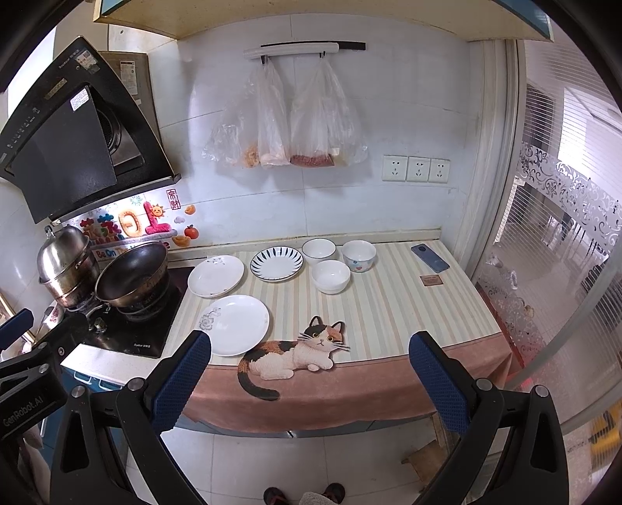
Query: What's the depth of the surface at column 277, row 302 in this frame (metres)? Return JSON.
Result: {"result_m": 0.656}
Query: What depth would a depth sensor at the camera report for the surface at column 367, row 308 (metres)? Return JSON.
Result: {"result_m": 0.619}
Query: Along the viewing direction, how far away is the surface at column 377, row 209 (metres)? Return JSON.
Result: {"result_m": 0.778}
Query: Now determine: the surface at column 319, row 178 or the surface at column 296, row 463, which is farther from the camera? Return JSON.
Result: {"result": "surface at column 296, row 463"}
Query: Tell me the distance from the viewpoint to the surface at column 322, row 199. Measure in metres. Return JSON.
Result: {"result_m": 0.745}
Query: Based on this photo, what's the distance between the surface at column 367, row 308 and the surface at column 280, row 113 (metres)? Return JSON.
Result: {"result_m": 0.550}
